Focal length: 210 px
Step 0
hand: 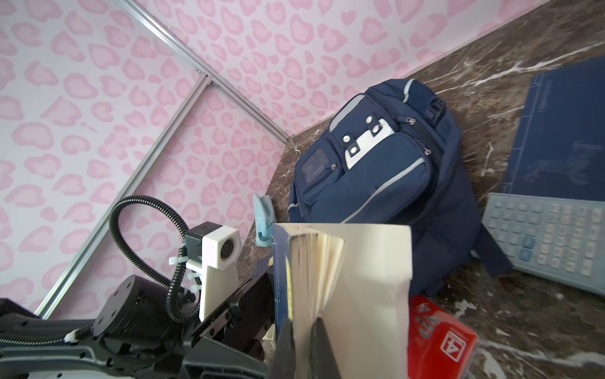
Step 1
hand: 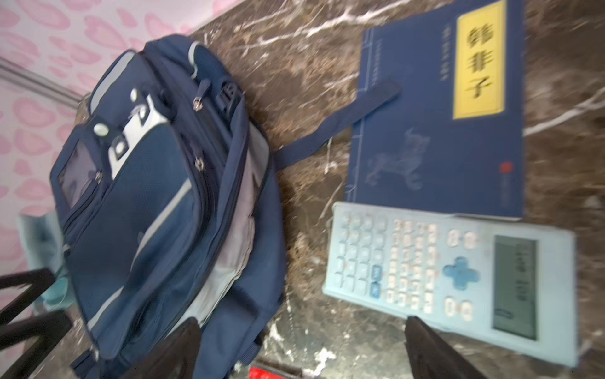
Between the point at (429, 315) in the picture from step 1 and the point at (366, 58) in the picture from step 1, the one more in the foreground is the point at (429, 315) in the picture from step 1.
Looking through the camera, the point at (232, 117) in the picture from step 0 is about 88.4 cm away.
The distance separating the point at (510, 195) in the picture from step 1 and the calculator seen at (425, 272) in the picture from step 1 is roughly 7.8 cm.
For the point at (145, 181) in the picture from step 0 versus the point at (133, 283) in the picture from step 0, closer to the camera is the point at (133, 283) in the picture from step 0.
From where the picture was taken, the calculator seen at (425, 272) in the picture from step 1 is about 16.4 cm away.
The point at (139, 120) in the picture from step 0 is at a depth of 69.6 cm.
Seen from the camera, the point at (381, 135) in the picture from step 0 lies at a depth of 42.2 cm.
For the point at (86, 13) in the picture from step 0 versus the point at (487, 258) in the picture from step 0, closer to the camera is the point at (487, 258) in the picture from step 0.
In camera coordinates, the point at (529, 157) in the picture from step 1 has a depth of 16.5 cm.
